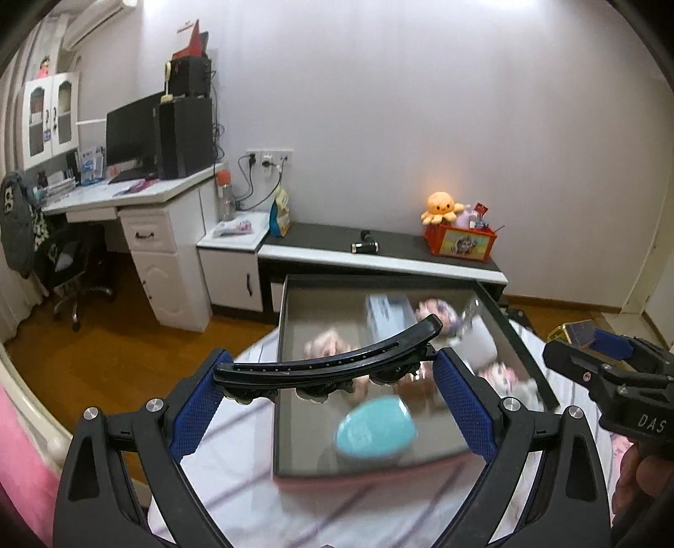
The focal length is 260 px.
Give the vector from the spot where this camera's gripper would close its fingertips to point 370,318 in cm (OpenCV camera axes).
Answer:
(4.9, 1.6, 18.1)

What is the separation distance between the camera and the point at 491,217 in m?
1.255

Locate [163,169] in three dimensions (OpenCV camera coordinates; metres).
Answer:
(-0.747, -0.481, 0.915)

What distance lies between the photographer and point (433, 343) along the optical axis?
1.028 ft

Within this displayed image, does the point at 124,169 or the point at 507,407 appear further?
the point at 124,169

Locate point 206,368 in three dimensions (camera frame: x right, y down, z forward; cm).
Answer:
(-4.9, 3.7, 9.0)

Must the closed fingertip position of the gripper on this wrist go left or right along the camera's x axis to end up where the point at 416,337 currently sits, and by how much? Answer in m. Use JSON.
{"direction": "right", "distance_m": 0.035}

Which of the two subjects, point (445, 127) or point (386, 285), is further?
point (445, 127)

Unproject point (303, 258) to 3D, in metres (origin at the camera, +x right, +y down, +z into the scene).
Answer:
(-0.113, -0.076, 1.078)

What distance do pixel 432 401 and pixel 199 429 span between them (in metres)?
0.245

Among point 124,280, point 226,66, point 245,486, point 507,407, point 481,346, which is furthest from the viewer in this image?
point 124,280

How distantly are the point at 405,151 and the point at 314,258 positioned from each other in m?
0.693

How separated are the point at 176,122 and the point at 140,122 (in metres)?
0.442

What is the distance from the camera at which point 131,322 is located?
1161 mm

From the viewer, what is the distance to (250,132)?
1.139 meters

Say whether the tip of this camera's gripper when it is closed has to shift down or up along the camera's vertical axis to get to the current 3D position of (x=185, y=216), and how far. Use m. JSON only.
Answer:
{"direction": "up", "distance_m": 0.291}

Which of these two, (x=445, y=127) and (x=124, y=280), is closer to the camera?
(x=445, y=127)

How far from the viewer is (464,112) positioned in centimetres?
97.1

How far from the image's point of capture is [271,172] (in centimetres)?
123.6

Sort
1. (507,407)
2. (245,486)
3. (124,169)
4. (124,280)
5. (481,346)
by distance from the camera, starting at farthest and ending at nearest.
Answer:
(124,280) → (124,169) → (481,346) → (245,486) → (507,407)

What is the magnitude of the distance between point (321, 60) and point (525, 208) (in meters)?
1.376

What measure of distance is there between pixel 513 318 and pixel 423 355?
175.7 centimetres

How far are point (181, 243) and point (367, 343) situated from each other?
3.151 ft

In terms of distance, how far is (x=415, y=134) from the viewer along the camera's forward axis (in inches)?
42.50

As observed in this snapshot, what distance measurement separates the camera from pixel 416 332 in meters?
0.102

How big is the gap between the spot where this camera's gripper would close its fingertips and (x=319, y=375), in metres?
0.036

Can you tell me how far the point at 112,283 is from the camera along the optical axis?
1.411 metres
